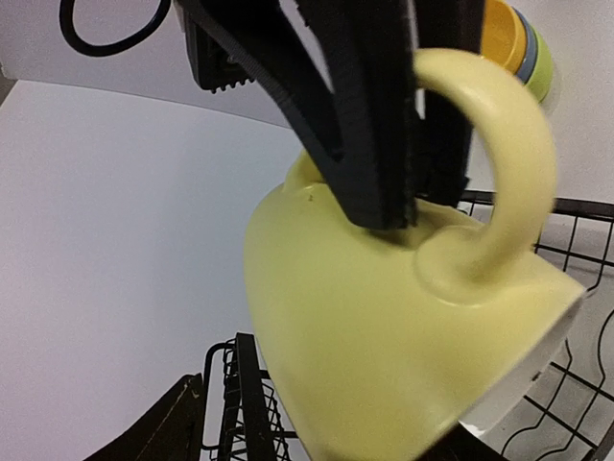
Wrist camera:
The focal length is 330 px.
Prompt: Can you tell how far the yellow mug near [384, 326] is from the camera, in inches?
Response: Somewhere near 2.1 inches.

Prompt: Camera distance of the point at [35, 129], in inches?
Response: About 21.5 inches.

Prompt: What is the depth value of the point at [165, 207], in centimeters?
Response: Roughly 57.4 centimeters.

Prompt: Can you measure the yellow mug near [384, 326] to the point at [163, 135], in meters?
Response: My estimate is 0.689 meters.

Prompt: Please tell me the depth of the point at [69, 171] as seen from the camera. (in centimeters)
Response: I'd say 54.0 centimeters.

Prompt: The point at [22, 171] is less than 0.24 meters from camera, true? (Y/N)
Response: N

